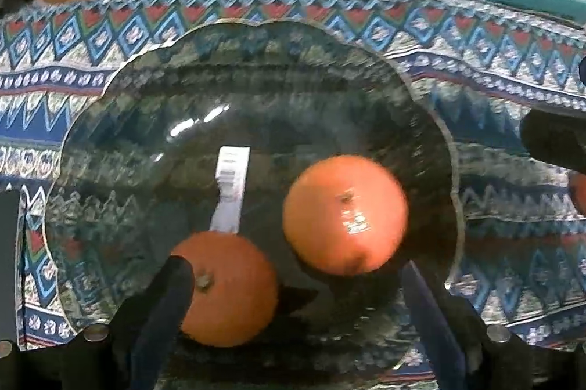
### Hey, how wide's the orange at (344,212)?
~65 millimetres

### Depth check: which is nearer the camera, the dark patterned plate or the orange at (344,212)?
The orange

